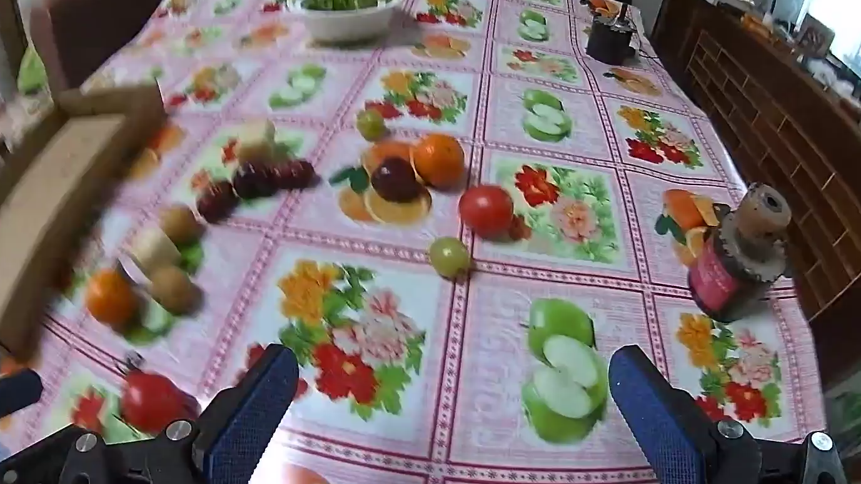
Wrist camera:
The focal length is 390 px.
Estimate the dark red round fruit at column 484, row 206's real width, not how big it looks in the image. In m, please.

~0.034 meters

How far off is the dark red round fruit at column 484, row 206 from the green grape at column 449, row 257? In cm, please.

~4.0 centimeters

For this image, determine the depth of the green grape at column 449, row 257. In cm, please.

~21.7 centimeters

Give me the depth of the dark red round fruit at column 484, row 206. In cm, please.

~23.3 centimeters

